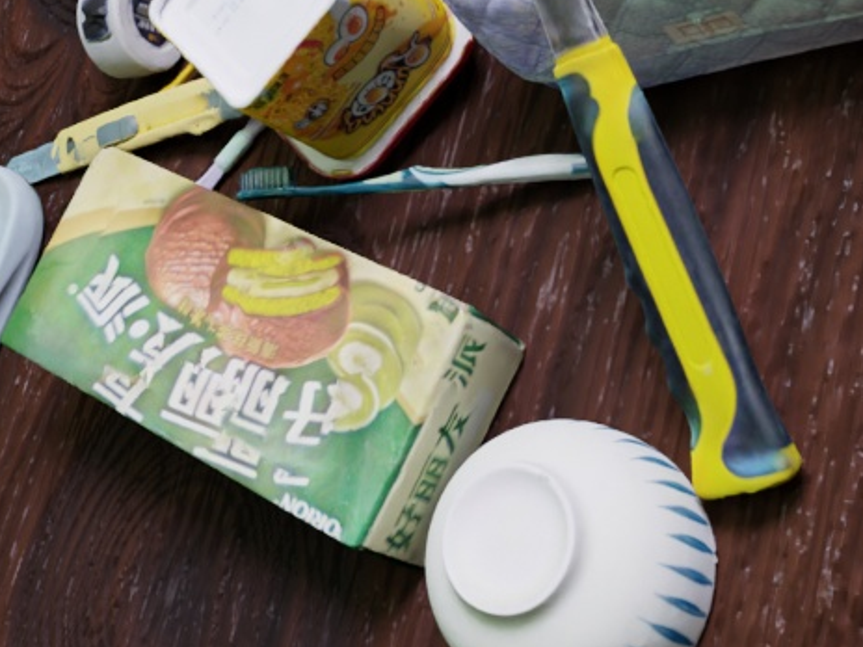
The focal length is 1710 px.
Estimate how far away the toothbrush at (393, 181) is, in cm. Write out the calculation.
Edges: (240, 184), (589, 168)
Actual span across the line of sight ≈ 16.3 cm
Span in pixels = sqrt((589 - 240)^2 + (184 - 168)^2) = 349 px
Distance from the camera = focal length * actual span / span in pixels = 1710 * 16.3 / 349 = 79.9 cm
